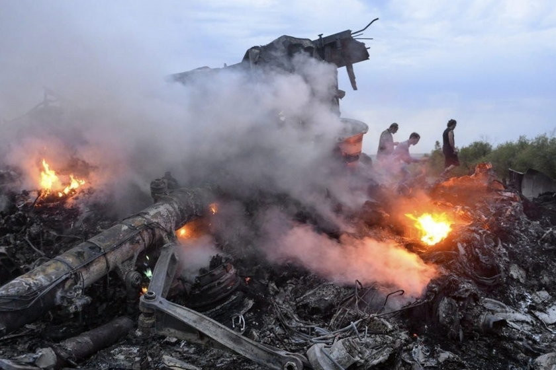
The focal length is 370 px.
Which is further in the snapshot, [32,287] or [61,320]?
[61,320]

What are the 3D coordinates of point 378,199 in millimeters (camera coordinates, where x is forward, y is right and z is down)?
(9328, 2528, 356)

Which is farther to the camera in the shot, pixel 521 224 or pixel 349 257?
pixel 521 224

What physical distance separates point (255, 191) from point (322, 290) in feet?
10.3

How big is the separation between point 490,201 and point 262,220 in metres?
5.76

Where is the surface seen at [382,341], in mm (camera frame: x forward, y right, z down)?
(4773, 1344, 2015)

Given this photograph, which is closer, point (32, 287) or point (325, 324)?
point (32, 287)

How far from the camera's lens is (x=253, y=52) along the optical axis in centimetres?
958

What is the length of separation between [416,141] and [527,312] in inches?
241

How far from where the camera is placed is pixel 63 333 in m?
5.22

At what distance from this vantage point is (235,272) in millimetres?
6203

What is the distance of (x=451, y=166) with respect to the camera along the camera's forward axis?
1102 centimetres

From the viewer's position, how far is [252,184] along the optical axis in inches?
343

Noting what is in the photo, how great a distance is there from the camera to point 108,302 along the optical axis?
18.8 ft

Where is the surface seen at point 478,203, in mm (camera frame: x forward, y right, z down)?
(9258, 4993, 452)

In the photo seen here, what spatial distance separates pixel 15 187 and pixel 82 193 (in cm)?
164

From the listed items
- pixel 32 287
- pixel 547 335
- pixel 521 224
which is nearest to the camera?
pixel 32 287

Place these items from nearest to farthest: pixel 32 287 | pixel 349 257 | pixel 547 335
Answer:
pixel 32 287
pixel 547 335
pixel 349 257

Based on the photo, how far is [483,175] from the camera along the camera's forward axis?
388 inches

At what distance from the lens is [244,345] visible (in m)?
4.17

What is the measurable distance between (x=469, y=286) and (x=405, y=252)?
1356 mm

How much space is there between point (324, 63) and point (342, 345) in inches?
315

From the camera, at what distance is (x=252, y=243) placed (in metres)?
7.80
